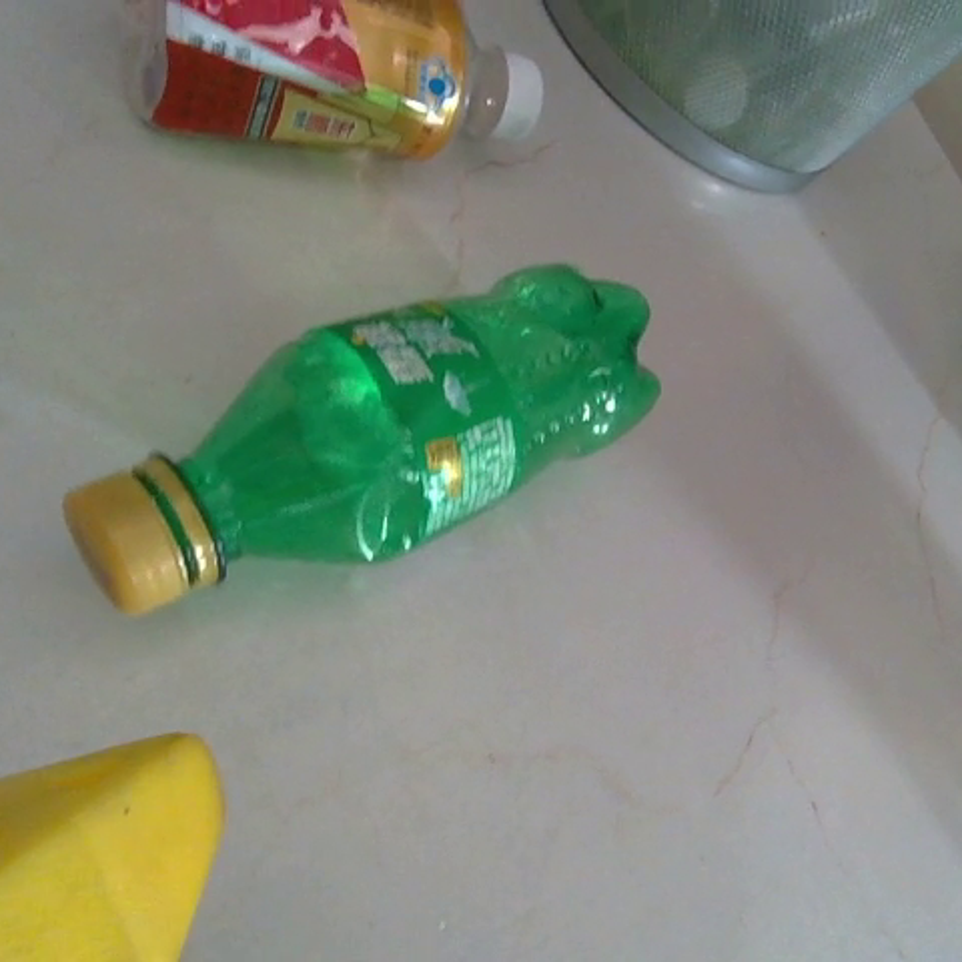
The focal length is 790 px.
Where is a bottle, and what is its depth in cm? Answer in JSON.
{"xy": [393, 421], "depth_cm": 18.1}
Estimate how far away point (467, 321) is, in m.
0.20
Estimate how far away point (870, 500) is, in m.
0.37
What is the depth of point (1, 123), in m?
0.22
